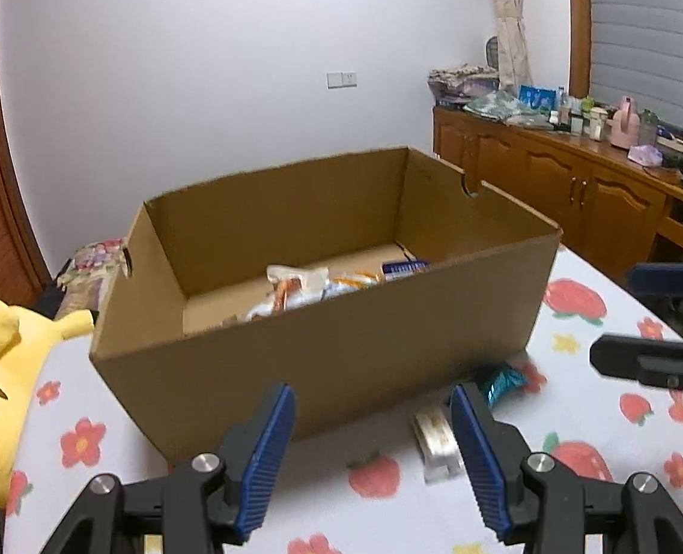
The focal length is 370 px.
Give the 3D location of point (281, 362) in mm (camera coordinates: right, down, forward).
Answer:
(-33, 46, 192)

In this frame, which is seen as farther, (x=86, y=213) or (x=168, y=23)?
(x=86, y=213)

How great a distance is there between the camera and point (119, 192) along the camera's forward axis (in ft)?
5.750

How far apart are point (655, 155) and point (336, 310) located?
150.8 cm

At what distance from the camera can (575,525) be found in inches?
1.86

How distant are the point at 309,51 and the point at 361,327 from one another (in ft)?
6.498

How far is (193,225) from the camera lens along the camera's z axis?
36.7 centimetres

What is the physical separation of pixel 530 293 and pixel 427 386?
0.343 ft

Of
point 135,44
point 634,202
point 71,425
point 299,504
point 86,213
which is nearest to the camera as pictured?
point 299,504

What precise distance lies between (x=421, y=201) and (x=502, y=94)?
1780 mm

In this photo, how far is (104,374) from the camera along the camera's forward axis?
0.157m

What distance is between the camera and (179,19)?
4.603 feet

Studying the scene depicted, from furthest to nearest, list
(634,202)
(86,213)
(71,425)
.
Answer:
(86,213) → (634,202) → (71,425)

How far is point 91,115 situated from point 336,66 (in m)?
1.362

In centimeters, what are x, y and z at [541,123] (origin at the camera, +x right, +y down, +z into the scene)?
(92.4, -74.2, 145.2)

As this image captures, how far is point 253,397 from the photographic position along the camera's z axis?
7.95 inches

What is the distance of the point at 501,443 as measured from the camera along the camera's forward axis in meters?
0.078

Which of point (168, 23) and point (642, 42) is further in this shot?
point (168, 23)

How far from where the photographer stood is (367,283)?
1.198 ft

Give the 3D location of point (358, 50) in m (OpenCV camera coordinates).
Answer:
(0.067, -1.274, 1.795)

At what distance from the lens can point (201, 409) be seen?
0.192m

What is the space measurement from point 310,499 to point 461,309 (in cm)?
15.7

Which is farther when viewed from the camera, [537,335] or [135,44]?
[135,44]
